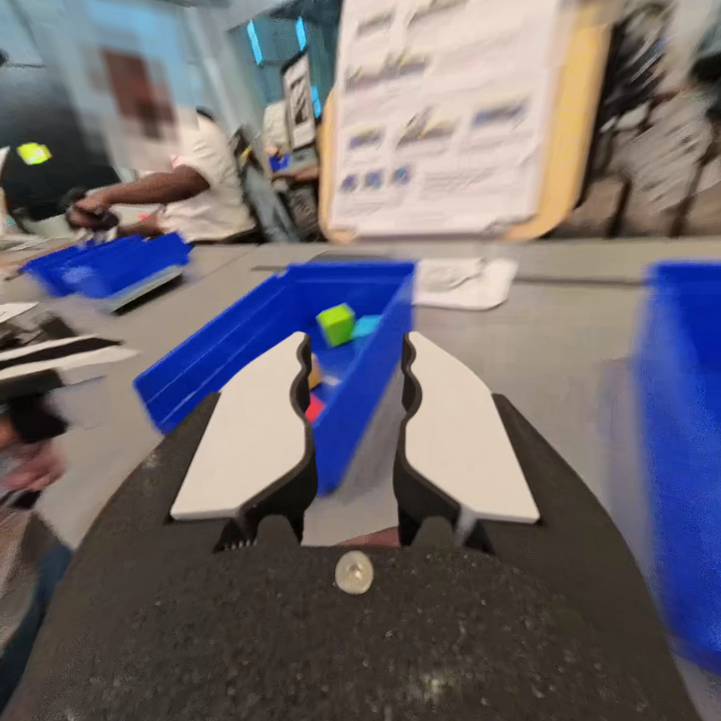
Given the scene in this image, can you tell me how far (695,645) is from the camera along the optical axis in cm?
15.4

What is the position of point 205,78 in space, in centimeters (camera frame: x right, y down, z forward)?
(-231.7, -421.9, 456.3)

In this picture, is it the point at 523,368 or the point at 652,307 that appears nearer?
the point at 652,307

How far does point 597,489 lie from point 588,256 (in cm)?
45.2

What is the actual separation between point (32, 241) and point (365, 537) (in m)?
2.459

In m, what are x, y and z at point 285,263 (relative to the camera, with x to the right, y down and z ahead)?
(-0.195, -0.255, 0.801)

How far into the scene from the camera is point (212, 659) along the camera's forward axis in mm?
41

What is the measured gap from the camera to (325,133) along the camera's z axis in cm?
47.1

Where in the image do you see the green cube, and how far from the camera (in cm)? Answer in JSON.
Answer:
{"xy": [337, 323], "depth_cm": 43.5}

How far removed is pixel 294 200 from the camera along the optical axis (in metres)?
3.799

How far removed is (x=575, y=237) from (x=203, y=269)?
2.498m

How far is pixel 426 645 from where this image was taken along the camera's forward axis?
0.139ft

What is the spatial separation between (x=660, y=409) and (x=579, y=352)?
0.145 meters

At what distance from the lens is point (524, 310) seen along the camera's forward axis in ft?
1.459

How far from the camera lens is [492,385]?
34.5 cm

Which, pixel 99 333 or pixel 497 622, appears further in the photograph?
pixel 99 333

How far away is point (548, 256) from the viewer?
0.559 metres

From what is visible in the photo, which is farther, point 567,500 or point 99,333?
point 99,333

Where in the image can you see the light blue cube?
(367, 327)
